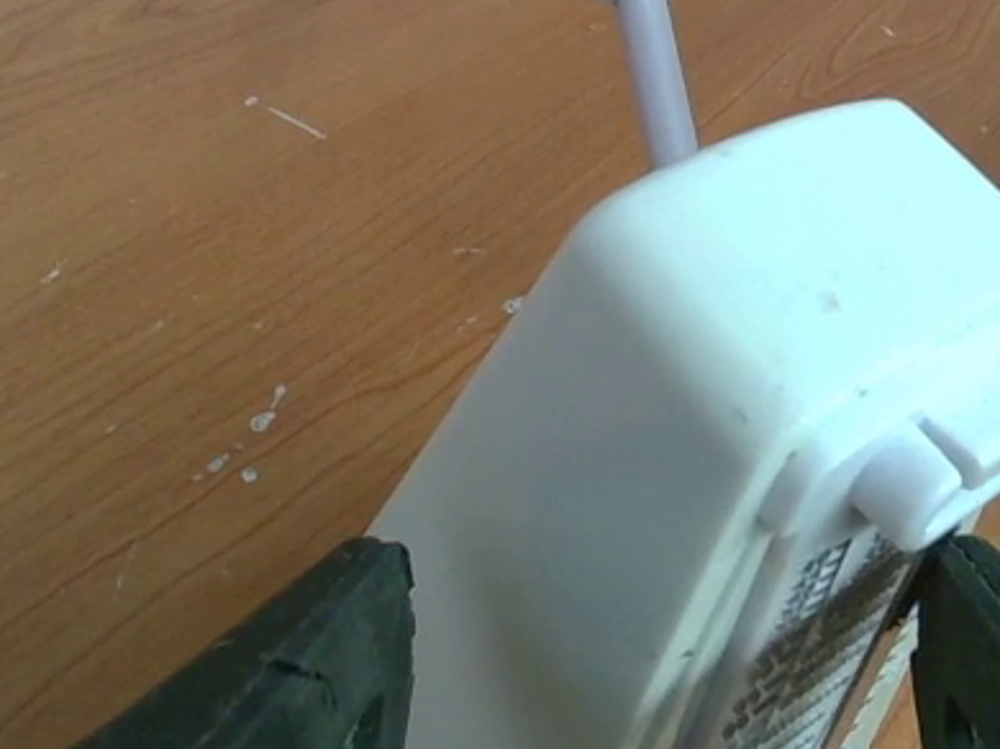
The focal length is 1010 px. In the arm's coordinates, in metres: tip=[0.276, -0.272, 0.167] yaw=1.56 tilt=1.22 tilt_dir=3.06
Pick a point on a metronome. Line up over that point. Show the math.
Metronome: at (732, 386)
Where the gripper would land: (662, 601)
Offset right in the picture: about -0.003 m
Offset up in the picture: about -0.001 m
Picture right, in the arm's axes = (cos(yaw), sin(yaw)) = (cos(1.56), sin(1.56)) = (0.011, 1.000)
Picture up, in the arm's axes = (-sin(yaw), cos(yaw)) = (-1.000, 0.011)
Move = offset right * picture right + offset up * picture up = -0.003 * (0.011, 1.000) + (-0.001) * (-1.000, 0.011) = (0.001, -0.003) m
Target = tip + move = (0.276, -0.272) + (0.001, -0.003) = (0.277, -0.275) m
Distance to move = sqrt(0.001^2 + (-0.003)^2) = 0.003 m
Lined up before the move (within 0.02 m)? 0.003 < 0.02, so yes
